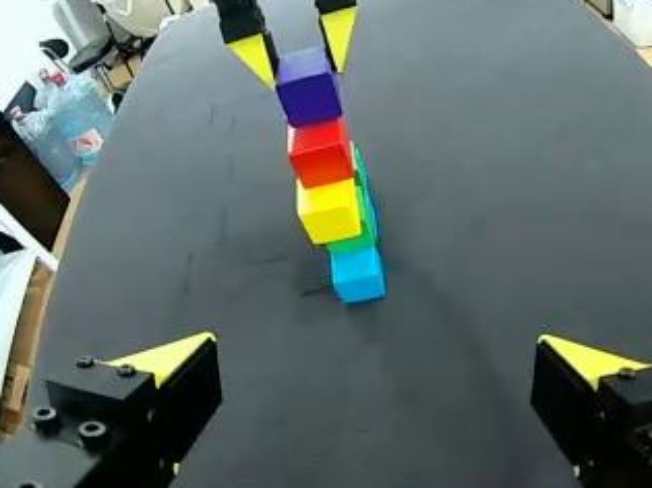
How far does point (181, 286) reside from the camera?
0.359 meters

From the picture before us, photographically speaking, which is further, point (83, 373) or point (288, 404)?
point (288, 404)

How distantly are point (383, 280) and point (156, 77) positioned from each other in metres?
0.519

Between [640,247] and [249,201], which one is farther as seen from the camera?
[249,201]

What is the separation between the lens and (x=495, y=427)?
0.229 meters

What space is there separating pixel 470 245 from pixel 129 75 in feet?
7.994

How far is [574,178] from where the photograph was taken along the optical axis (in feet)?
1.007

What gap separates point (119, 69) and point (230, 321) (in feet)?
7.746

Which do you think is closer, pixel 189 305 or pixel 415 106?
pixel 189 305

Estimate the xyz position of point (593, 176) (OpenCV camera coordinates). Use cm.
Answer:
(21.5, -4.9, 30.2)

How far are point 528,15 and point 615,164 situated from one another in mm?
273

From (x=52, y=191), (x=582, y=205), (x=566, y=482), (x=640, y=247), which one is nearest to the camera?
(x=566, y=482)

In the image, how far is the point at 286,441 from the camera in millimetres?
261

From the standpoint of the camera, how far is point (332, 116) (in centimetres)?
23.6

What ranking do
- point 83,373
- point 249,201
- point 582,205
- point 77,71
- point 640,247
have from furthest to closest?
point 77,71 > point 249,201 > point 582,205 > point 640,247 > point 83,373

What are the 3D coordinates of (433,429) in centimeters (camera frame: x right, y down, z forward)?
(6.1, 11.3, 24.1)

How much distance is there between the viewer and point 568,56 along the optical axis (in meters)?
0.390

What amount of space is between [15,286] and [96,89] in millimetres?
1034

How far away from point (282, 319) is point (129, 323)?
0.478 ft

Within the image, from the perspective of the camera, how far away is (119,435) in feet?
0.239

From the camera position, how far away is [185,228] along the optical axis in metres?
0.397

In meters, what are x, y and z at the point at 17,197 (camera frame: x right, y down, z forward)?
(-1.367, -0.146, 1.565)

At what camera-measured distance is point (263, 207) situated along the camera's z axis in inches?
15.12
